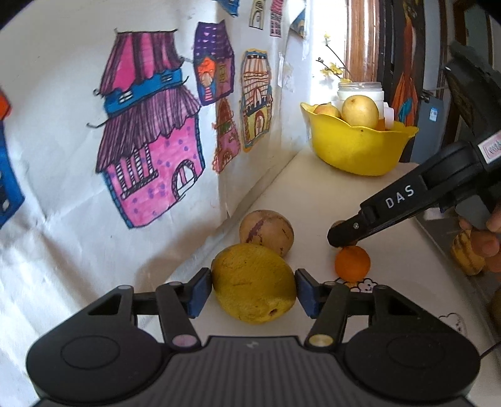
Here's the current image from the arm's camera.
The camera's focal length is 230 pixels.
Q1. What's the as-the-crow-flies distance from the large yellow fruit at pixel (x=253, y=281) to the white jar at pixel (x=371, y=89)? Answer in a sentence.
A1. The distance of the large yellow fruit at pixel (x=253, y=281) from the white jar at pixel (x=371, y=89) is about 13.7 inches.

Q2. Not the length, the width: how wide is the large yellow fruit at pixel (x=253, y=281)? Answer in a sentence.
A2. In reality, the large yellow fruit at pixel (x=253, y=281) is 2.0 inches wide.

Q3. From this vantage point, how far off is the white jar? Answer in a sentence.
A3. The camera is separated from the white jar by 11.6 inches.

Q4. Could you estimate how far the yellow bowl is from the camera? Answer in a sentence.
A4. The yellow bowl is at a depth of 12.7 inches.

Q5. Can you tell how far the large yellow fruit at pixel (x=253, y=281) is from the camera? Answer in a sentence.
A5. From the look of it, the large yellow fruit at pixel (x=253, y=281) is 5.1 inches from the camera.

